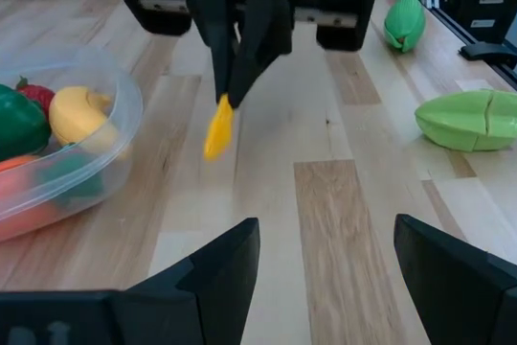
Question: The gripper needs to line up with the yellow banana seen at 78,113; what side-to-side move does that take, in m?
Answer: My estimate is 0.168 meters to the left.

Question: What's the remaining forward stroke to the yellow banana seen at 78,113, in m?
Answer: The yellow banana seen at 78,113 is 0.127 meters ahead.

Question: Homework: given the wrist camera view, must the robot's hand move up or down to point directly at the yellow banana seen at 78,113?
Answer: Camera frame says up.

